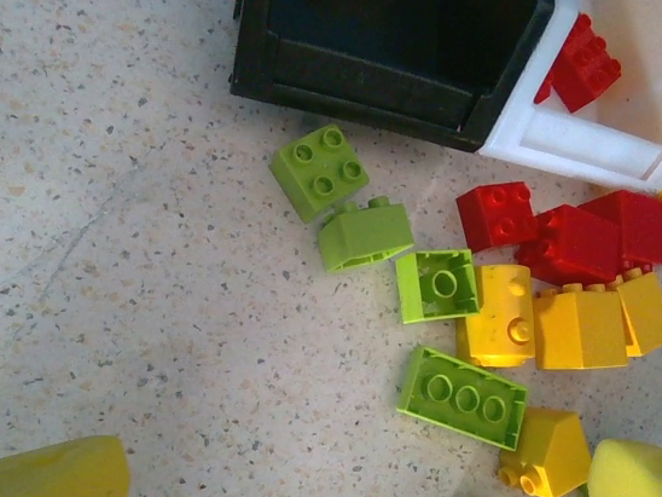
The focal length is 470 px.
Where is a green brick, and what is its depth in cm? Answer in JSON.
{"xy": [317, 169], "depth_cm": 20.6}
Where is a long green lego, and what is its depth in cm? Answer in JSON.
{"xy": [356, 236], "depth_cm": 19.5}
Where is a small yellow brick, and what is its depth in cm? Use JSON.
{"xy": [493, 337], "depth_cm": 21.9}
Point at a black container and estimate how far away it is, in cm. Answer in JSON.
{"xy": [427, 55], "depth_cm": 25.4}
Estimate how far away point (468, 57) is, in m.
0.23
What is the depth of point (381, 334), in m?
0.23
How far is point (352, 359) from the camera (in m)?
0.22
